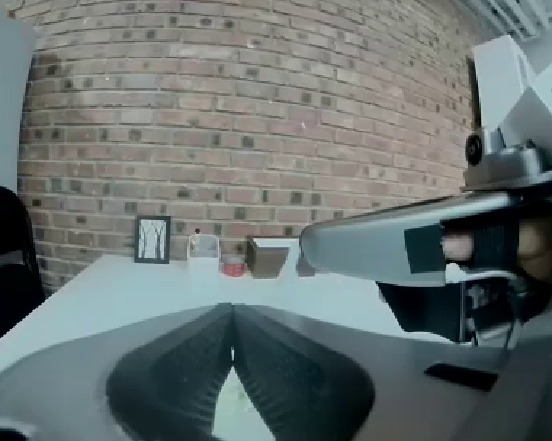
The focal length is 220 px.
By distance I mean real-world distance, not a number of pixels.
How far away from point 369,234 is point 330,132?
741mm

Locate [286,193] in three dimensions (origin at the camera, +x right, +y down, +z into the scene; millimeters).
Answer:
(38, -91, 748)

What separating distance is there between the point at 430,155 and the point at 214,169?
0.98 meters

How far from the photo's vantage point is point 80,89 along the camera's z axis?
0.45m

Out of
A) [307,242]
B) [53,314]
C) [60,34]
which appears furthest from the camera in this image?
[60,34]

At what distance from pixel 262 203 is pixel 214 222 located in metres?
0.17

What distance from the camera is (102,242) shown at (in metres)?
0.58

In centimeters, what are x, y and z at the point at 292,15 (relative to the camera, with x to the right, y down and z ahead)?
(9.9, -74.7, 61.9)

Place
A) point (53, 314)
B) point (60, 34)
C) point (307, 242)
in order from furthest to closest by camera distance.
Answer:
1. point (60, 34)
2. point (53, 314)
3. point (307, 242)

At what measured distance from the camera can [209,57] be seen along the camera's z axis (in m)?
0.57

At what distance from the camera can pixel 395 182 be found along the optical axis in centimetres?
89.1

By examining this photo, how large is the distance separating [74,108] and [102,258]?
51.1 cm

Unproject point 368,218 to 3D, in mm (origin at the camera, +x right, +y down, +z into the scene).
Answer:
(44, -1, 105)

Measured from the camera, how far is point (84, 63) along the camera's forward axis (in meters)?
0.43

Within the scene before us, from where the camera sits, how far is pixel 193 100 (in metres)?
0.59

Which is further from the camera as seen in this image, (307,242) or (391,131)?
(391,131)

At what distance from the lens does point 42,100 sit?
407mm

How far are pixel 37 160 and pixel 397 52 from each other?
150.5 centimetres

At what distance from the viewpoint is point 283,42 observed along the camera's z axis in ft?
2.08

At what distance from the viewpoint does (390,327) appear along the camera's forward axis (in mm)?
466

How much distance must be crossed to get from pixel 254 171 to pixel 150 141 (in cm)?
35.0

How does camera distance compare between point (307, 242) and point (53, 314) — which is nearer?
point (307, 242)

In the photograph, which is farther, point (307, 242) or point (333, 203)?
point (333, 203)
